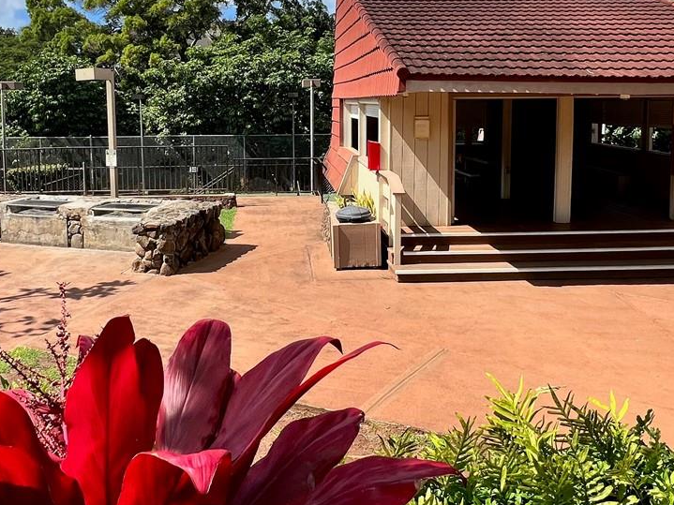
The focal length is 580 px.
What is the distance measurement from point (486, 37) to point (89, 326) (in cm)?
711

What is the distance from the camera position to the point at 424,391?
5021 mm

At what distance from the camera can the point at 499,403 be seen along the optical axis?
3.03 m

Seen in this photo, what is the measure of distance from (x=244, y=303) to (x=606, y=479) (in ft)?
17.0

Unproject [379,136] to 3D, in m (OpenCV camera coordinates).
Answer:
(0.71, -2.12, 10.11)

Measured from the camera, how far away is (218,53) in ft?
63.6

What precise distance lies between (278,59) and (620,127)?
10.1 m

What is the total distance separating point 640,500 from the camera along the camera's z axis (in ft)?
8.44

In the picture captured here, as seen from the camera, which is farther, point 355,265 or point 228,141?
point 228,141

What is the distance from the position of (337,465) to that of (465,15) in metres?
10.2

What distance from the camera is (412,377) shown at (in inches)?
207

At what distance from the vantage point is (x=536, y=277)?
8208mm

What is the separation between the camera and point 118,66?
71.0 feet

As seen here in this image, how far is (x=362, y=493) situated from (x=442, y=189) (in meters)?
8.48

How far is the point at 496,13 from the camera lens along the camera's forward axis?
1015cm

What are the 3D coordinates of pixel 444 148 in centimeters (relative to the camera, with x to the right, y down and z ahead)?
(165, -170, 908)

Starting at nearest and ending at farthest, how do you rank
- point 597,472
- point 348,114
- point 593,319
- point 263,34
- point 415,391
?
1. point 597,472
2. point 415,391
3. point 593,319
4. point 348,114
5. point 263,34

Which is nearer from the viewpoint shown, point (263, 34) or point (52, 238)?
point (52, 238)

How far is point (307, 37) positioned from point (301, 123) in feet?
12.4

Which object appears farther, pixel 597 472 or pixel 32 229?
pixel 32 229

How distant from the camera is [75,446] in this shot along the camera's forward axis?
2.86ft

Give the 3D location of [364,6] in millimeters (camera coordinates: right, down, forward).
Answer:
(490, -4635, 10252)

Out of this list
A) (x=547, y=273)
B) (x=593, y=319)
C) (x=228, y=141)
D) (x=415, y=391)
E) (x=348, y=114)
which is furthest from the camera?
(x=228, y=141)
